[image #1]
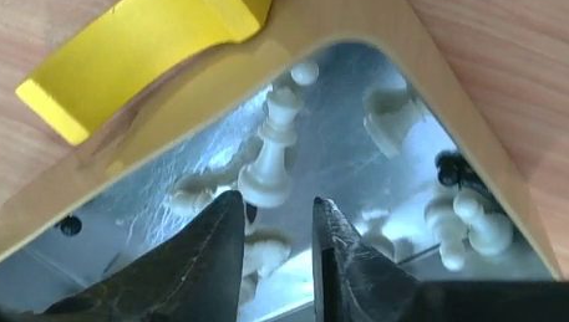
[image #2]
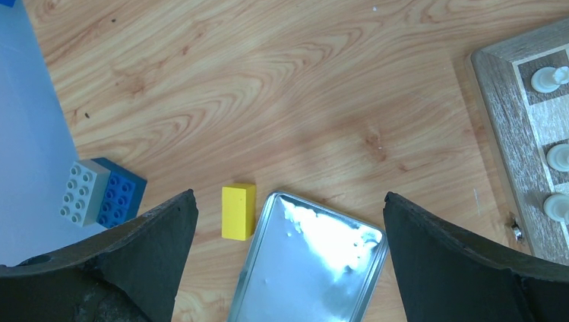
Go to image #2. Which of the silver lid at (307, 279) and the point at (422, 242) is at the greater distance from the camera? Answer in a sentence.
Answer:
Between the silver lid at (307, 279) and the point at (422, 242), the more distant from the lens is the silver lid at (307, 279).
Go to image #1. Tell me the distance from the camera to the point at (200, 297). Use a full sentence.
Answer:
The distance between the camera and the point at (200, 297) comes out to 90 mm.
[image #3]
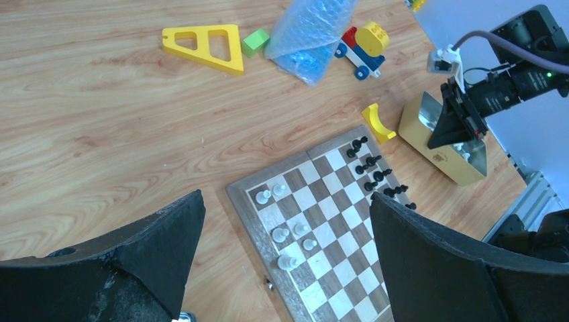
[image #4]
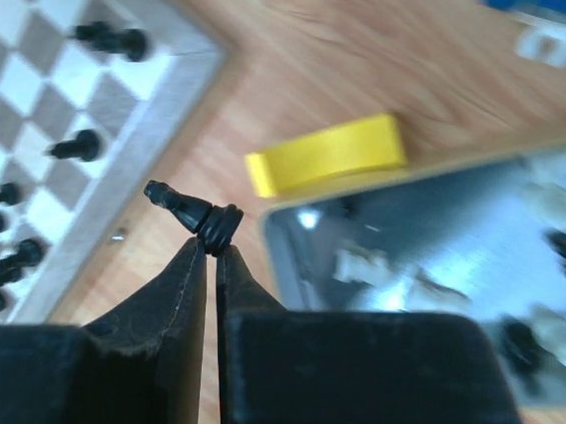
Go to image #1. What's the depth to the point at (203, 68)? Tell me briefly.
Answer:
The depth of the point at (203, 68) is 154 mm.
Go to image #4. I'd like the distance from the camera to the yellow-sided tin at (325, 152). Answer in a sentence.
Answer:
From the lens, the yellow-sided tin at (325, 152) is about 233 mm away.
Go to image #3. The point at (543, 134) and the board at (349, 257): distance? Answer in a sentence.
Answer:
From the point at (543, 134) to the board at (349, 257) it is 672 mm.
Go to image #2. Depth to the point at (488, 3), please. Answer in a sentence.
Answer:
The distance between the lens and the point at (488, 3) is 252 mm.
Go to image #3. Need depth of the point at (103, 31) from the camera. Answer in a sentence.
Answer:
The distance from the camera to the point at (103, 31) is 426 mm.
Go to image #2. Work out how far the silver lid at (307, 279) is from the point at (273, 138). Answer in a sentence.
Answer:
The 3D distance between the silver lid at (307, 279) and the point at (273, 138) comes to 140 mm.
